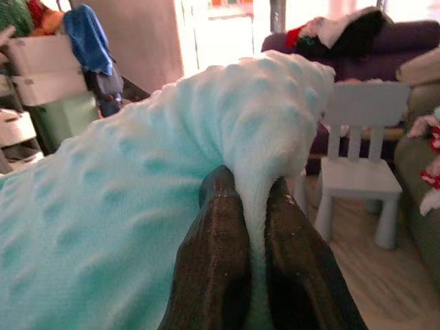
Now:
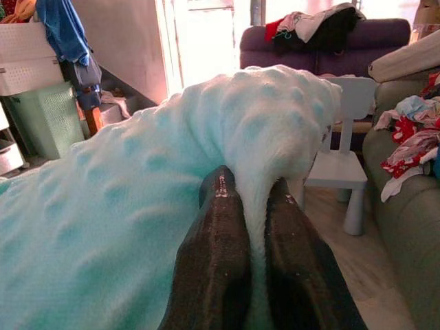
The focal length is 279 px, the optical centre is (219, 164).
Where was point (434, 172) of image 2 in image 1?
out of view
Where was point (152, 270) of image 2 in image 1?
moved
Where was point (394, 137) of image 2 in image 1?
[433, 145]
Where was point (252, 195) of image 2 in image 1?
moved
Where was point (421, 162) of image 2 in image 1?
out of view
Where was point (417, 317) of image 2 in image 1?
out of view
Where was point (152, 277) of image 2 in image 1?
moved
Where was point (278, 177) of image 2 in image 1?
on the gripper
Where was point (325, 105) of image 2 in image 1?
moved
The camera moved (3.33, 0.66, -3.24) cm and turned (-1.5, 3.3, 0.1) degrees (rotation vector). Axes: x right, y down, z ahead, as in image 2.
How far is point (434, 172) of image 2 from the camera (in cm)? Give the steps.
Match in image 1: out of view, so can't triangulate
Depth: about 89.1 cm
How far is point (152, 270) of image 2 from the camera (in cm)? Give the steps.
Match in image 1: it moved, so can't triangulate
Depth: about 8.4 cm
